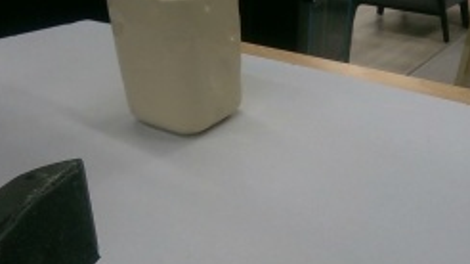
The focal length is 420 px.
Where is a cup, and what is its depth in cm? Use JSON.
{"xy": [176, 56], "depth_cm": 30.2}
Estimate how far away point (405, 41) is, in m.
3.165
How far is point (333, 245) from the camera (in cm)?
23.6
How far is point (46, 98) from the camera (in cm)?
41.3
